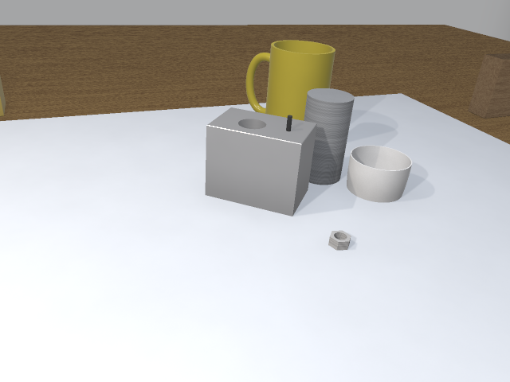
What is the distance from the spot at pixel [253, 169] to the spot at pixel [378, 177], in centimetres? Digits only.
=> 12.2
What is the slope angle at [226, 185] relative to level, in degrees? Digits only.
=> 90
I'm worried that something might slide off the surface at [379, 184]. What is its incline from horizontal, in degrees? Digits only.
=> 88
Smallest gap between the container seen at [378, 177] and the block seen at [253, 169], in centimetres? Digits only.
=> 4.0
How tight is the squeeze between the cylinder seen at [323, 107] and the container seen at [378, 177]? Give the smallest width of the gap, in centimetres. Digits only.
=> 0.6
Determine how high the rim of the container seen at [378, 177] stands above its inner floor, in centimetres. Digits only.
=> 3.3
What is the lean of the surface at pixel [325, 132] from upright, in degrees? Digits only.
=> 0
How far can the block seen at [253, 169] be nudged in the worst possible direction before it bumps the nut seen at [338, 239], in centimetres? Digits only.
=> 4.4
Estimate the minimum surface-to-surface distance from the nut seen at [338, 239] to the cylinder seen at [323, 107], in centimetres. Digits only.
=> 9.6
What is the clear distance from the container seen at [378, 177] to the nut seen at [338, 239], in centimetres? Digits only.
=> 7.8
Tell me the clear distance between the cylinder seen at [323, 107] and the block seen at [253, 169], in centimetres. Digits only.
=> 1.6
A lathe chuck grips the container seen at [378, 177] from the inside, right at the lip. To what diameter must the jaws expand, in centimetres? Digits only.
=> 5.8
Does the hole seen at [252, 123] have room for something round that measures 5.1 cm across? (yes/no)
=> No
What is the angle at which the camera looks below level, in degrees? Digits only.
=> 29
